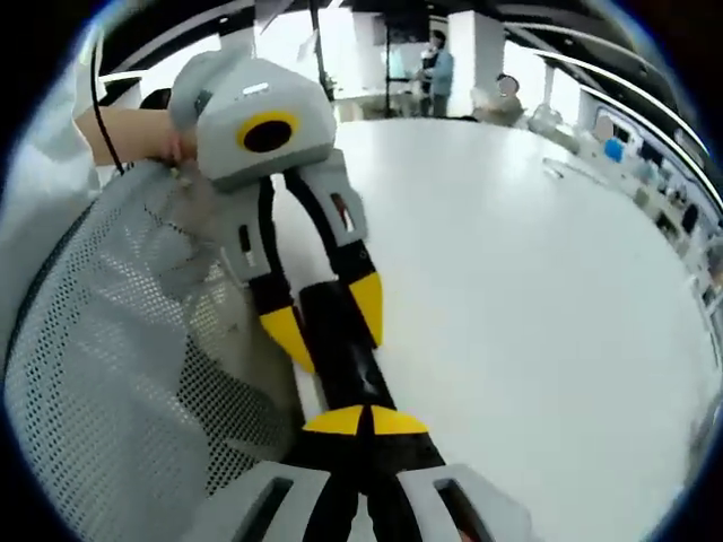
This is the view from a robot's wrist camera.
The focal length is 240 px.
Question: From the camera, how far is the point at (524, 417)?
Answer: 4.7 in

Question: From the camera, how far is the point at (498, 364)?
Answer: 5.8 in

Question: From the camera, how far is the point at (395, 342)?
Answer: 6.5 in

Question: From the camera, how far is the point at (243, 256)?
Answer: 4.9 in

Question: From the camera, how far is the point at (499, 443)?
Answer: 4.4 in

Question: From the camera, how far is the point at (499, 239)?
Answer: 9.1 in

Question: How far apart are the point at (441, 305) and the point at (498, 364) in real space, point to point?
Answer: 2.6 in

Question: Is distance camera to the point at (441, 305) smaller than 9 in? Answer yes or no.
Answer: Yes

